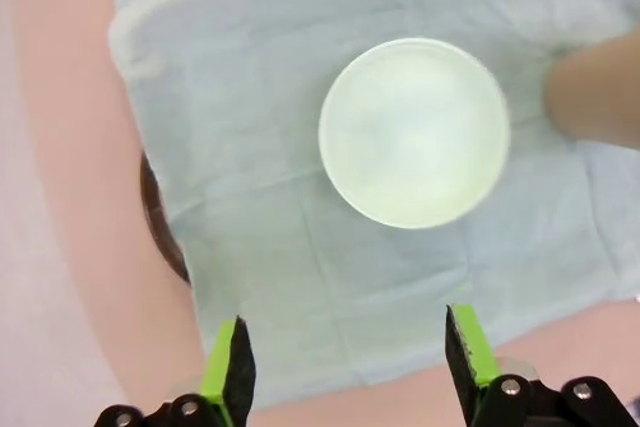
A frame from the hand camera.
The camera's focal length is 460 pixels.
Prompt: How wide must the gripper open to fit around the mint bowl at (414, 133)?
a) 12 centimetres
b) 6 centimetres
Response: a

Prompt: So how far away from us is the mat at (217, 78) in this picture?
a) 10 centimetres
b) 21 centimetres
c) 31 centimetres
d) 14 centimetres
Response: c

